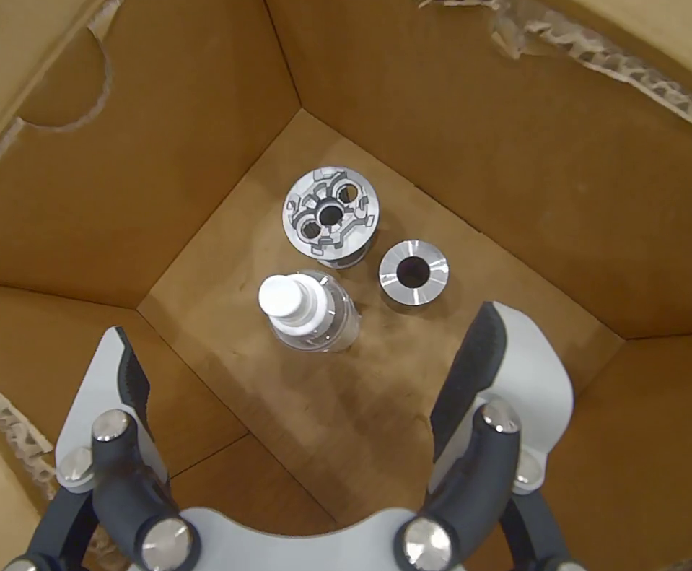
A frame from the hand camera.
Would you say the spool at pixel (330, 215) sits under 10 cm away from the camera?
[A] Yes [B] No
[B]
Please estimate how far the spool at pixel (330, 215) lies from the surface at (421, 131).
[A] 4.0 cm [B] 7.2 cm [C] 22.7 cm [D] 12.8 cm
[B]
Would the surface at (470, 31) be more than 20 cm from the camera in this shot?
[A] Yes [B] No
[B]
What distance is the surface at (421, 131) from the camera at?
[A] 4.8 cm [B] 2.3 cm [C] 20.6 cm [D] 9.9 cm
[C]
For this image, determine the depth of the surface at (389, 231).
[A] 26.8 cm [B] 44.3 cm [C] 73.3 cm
[A]
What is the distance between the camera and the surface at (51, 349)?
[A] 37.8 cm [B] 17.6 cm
[B]
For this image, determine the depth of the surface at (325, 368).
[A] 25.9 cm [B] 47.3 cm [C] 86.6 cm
[A]
